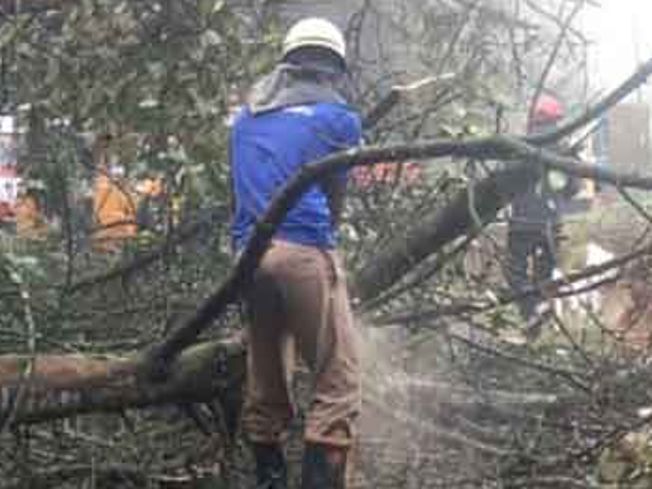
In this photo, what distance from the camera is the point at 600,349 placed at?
19.4 ft

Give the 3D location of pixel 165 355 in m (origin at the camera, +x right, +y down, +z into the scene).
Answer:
(-0.48, 0.33, 4.15)

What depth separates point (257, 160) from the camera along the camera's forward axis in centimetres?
431

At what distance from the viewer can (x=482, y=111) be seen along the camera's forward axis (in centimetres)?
570

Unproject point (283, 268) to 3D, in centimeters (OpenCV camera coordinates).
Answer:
(-13, 7, 421)

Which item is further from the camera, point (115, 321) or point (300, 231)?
point (115, 321)

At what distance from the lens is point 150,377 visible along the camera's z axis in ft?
13.6

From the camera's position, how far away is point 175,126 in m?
5.19

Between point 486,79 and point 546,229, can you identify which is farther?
point 486,79

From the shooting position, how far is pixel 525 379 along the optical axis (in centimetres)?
597

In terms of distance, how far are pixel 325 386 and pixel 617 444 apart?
112 cm

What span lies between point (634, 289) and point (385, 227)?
7.36 ft

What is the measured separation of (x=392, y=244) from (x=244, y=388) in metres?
0.78

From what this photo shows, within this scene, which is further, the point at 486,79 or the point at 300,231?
the point at 486,79

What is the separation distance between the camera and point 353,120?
168 inches

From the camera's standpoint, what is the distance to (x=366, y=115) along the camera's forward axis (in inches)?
208

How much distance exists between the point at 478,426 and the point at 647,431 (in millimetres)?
711

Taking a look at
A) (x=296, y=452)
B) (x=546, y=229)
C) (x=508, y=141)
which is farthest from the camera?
(x=296, y=452)

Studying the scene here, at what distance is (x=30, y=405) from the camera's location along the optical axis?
3.86 meters

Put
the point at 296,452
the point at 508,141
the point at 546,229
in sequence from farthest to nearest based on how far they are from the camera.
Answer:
the point at 296,452 → the point at 546,229 → the point at 508,141

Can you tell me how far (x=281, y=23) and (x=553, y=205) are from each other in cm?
153

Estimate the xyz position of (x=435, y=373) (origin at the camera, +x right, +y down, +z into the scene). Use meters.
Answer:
(0.45, 0.53, 5.72)

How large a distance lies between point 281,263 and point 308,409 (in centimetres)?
48
